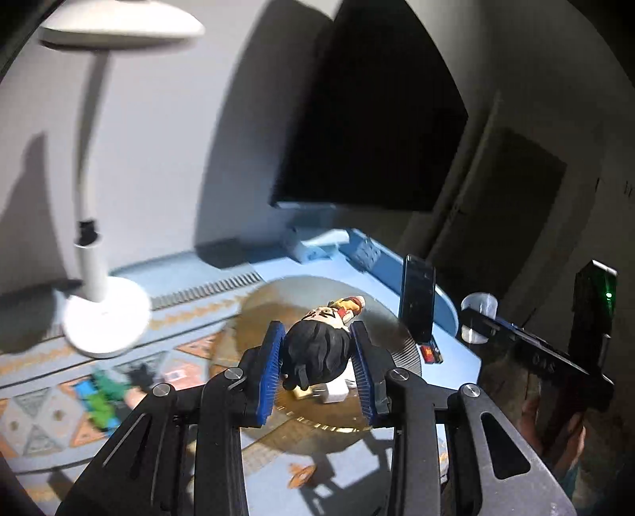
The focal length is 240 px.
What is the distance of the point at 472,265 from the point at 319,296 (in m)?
2.000

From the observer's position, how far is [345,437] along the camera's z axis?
26.0 cm

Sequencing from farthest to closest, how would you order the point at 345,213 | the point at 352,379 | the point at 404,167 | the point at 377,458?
1. the point at 345,213
2. the point at 404,167
3. the point at 352,379
4. the point at 377,458

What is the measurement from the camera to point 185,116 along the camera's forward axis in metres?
0.291

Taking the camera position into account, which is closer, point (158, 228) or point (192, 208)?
point (158, 228)

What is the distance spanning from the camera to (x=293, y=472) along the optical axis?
20.1 centimetres

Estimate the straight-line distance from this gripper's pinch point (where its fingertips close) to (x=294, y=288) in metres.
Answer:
0.276

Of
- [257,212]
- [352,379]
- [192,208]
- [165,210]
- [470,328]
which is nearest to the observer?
[470,328]

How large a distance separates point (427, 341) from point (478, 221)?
5.921 ft

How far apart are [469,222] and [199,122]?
1.994 metres

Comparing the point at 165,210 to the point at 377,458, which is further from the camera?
the point at 165,210

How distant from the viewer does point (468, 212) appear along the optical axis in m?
1.656

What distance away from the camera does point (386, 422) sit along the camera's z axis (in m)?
0.067

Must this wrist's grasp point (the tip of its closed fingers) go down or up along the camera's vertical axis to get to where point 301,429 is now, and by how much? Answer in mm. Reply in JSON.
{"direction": "down", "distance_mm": 170}

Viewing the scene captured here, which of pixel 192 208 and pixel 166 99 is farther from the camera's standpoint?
pixel 192 208

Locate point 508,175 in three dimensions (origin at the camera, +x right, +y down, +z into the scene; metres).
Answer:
(1.685, -0.782, 1.525)

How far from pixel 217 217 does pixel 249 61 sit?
12.09 inches

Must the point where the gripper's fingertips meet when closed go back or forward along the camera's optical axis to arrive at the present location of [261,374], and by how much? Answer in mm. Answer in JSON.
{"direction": "back", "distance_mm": 48}

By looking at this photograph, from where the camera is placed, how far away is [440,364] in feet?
1.415

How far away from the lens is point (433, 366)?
0.424m

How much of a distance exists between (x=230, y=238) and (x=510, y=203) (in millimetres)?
2218

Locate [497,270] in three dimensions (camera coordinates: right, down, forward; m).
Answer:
(1.666, 0.051, 1.782)

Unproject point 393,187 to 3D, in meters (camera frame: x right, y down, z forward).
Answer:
(0.228, -0.228, 0.663)

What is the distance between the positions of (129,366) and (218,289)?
0.219m

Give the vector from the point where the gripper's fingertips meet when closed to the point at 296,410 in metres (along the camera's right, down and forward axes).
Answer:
(-0.024, 0.152, 0.144)

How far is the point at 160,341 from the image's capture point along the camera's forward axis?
0.286 m

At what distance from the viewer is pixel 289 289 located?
0.399 m
